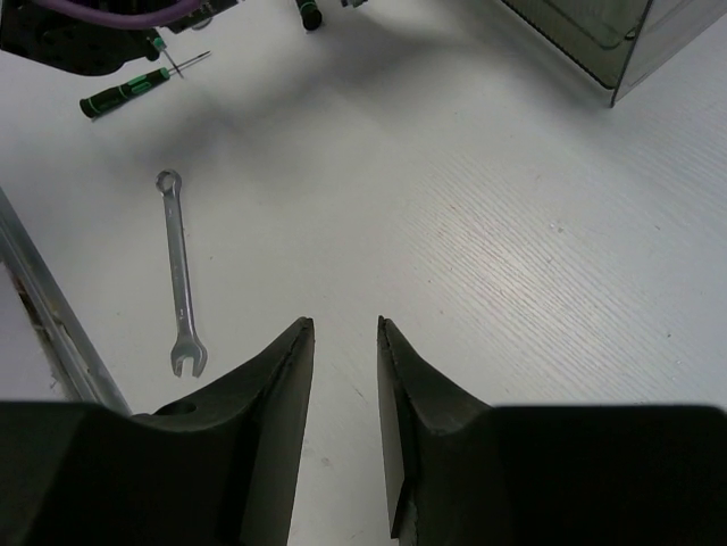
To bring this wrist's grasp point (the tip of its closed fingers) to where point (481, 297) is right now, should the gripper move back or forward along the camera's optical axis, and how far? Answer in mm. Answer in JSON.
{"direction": "forward", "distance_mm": 155}

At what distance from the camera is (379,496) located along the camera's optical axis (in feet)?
0.961

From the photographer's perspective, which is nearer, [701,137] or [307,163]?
[701,137]

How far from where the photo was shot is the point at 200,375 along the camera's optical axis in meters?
0.353

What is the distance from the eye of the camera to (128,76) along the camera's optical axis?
459 millimetres

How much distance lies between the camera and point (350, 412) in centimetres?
31.2

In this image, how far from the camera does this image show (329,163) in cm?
36.4

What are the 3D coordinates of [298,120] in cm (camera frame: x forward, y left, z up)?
(38.3, 5.7, 13.8)

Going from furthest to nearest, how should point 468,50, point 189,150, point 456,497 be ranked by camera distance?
1. point 189,150
2. point 468,50
3. point 456,497

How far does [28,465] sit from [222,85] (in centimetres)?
44.8

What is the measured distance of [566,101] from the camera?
319mm

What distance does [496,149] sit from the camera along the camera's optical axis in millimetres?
326

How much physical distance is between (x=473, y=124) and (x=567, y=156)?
7.2 centimetres

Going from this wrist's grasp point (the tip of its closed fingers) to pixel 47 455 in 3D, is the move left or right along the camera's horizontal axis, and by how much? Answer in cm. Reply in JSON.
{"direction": "left", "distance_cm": 1.6}

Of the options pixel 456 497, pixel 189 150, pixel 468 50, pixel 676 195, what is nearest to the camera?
pixel 456 497

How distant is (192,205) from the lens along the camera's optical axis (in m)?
0.395

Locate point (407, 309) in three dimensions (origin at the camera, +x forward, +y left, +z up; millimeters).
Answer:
(317, -31, -21)

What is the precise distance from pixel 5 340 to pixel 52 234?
109 millimetres

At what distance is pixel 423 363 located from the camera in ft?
0.342

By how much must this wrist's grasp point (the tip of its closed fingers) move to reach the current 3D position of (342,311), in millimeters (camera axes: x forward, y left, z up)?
(182, 10, -7)

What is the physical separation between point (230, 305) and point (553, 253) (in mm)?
247

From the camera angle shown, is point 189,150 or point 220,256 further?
point 189,150

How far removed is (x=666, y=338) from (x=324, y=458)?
23.3 centimetres

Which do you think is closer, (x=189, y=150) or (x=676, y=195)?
(x=676, y=195)

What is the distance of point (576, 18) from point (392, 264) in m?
0.207

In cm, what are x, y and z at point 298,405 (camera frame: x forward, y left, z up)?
(11.2, 1.7, -3.2)

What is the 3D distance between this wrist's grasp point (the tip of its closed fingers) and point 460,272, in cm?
18.0
